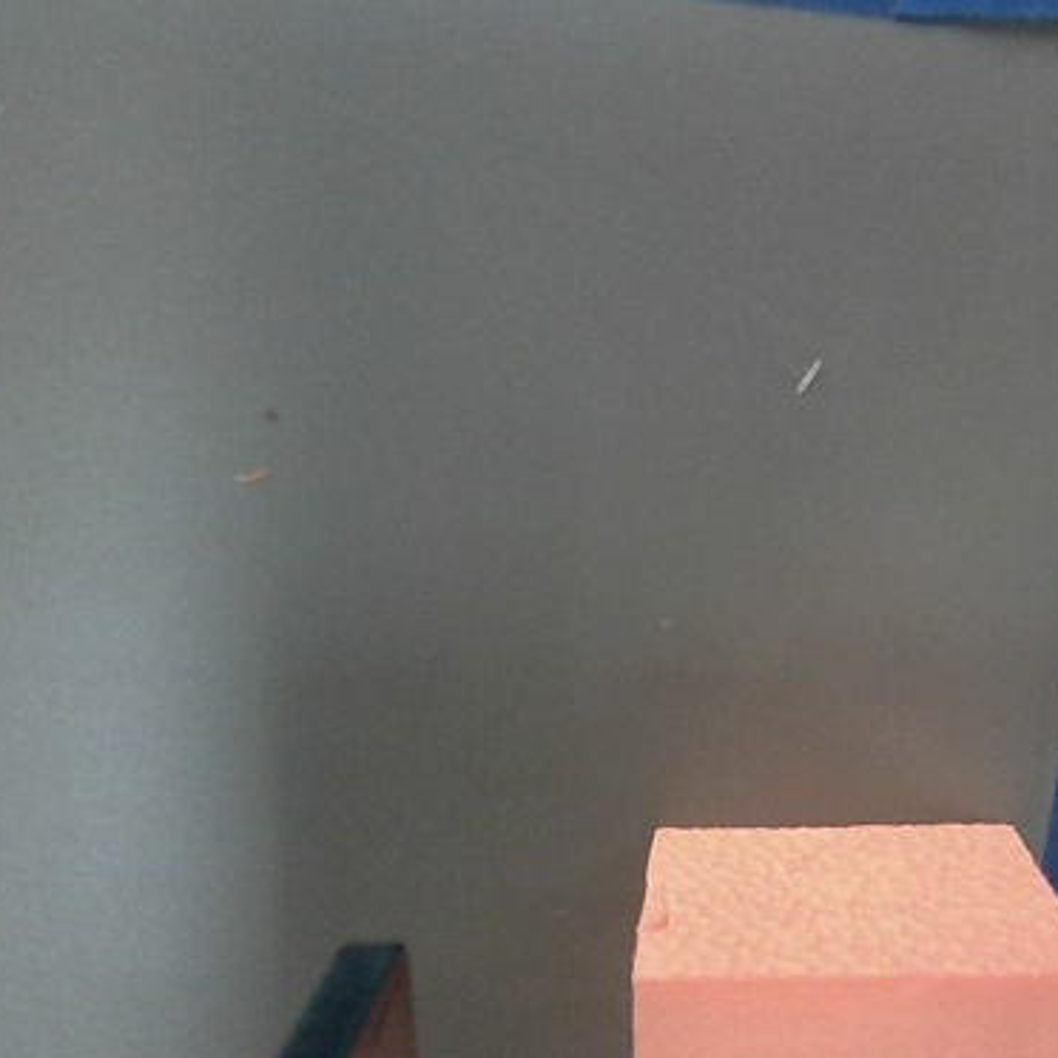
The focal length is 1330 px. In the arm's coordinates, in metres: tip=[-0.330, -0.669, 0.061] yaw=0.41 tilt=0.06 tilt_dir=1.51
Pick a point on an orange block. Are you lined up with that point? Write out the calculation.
Orange block: at (868, 1002)
Where the gripper would land: (804, 965)
Error right in the picture ≈ 0.007 m
Error up in the picture ≈ -0.003 m
Picture right, in the arm's axes = (cos(yaw), sin(yaw)) = (cos(0.41), sin(0.41)) = (0.917, 0.399)
Picture up, in the arm's axes = (-sin(yaw), cos(yaw)) = (-0.399, 0.917)
Move = error right · picture right + error up · picture up = 0.007 · (0.917, 0.399) + (-0.003) · (-0.399, 0.917) = (0.008, 0.000) m
Goal = tip + move = (-0.330, -0.669) + (0.008, 0.000) = (-0.322, -0.669) m
Length of the move = √(0.008² + 0.000²) = 0.008 m
Lined up (within 0.02 m)? 0.008 < 0.02, so yes
